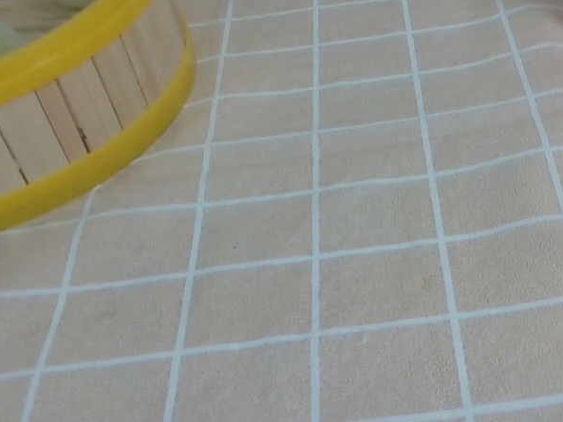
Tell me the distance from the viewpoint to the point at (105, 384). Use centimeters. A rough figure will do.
30 cm
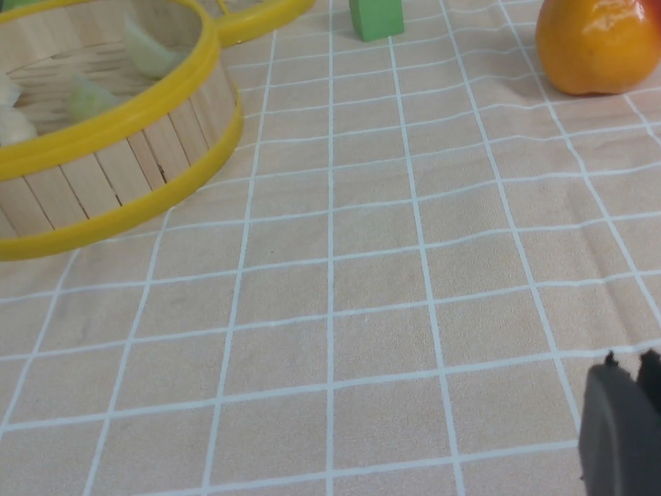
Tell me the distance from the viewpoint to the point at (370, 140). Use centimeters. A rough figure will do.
40 cm
